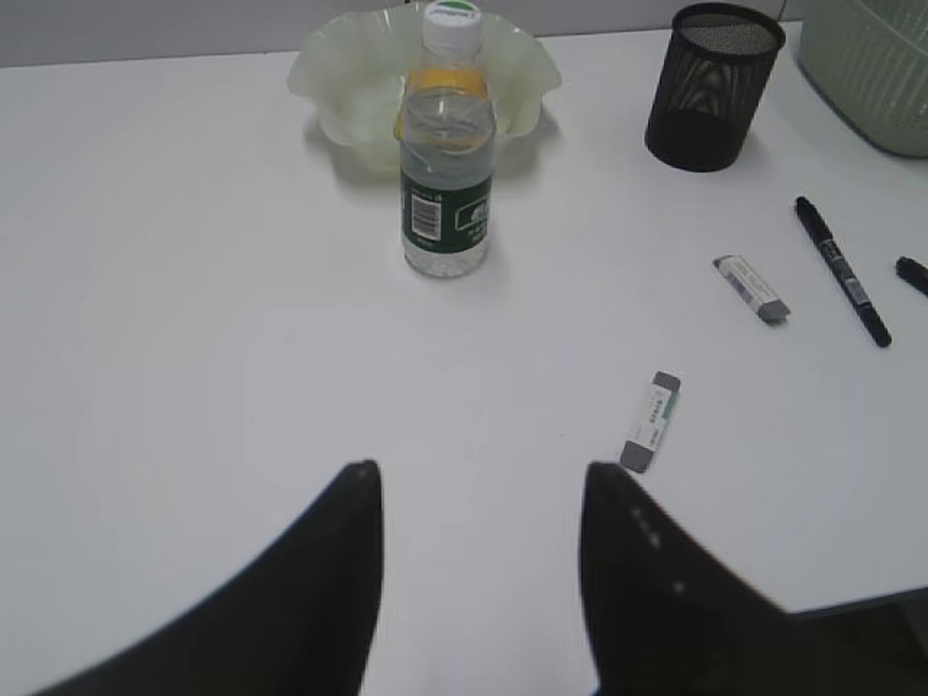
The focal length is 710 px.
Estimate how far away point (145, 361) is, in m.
0.428
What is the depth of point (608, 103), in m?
0.630
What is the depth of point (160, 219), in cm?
51.0
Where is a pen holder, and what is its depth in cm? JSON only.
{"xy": [711, 87], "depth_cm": 51.8}
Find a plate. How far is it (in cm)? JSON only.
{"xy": [326, 80], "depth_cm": 57.5}
